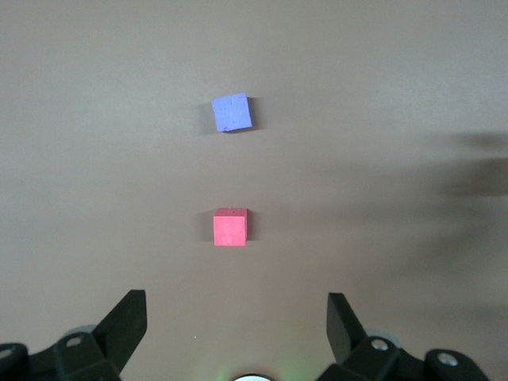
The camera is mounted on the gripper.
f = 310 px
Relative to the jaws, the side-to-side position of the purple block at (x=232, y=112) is 3 cm to the left.
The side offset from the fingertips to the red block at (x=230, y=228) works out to 4 cm to the left.
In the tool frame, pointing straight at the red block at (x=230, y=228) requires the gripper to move down.
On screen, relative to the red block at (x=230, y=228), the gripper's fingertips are lower.
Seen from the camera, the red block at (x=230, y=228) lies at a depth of 59 cm.
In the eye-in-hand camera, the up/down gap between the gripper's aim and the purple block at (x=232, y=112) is 17 cm up.
